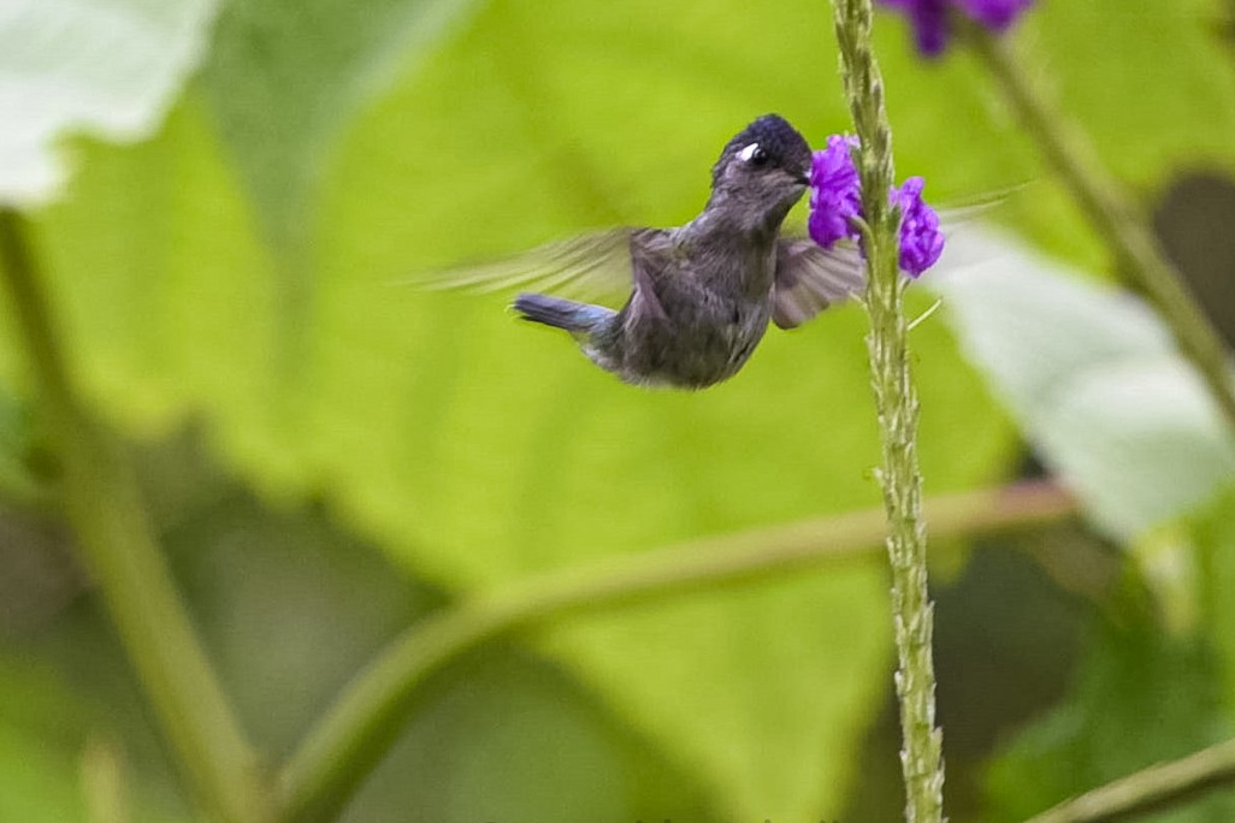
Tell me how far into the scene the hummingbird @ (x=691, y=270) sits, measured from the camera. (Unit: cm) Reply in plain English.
The range from the camera to the hummingbird @ (x=691, y=270) is 43.9 cm.
